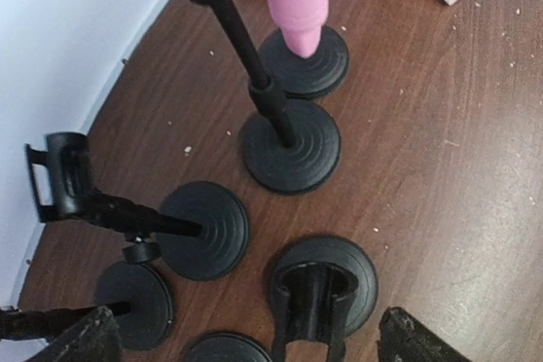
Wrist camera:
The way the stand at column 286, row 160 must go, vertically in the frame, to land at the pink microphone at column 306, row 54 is up.
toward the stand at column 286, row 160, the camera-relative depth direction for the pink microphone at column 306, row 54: farther
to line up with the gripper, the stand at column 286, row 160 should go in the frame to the left.
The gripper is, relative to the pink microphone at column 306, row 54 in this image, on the left.
